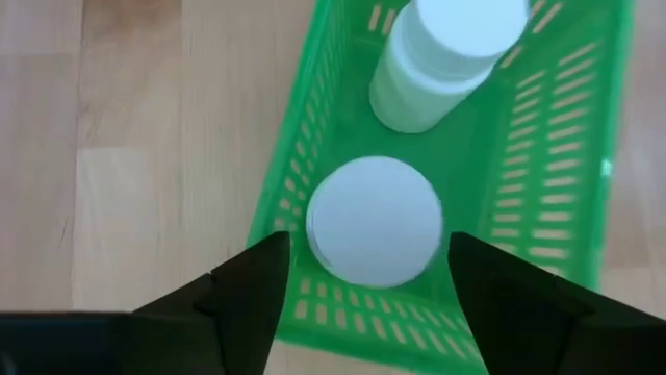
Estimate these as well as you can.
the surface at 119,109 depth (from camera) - 7 inches
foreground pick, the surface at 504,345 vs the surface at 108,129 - The surface at 504,345
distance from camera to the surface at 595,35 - 5 inches
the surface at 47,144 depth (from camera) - 6 inches
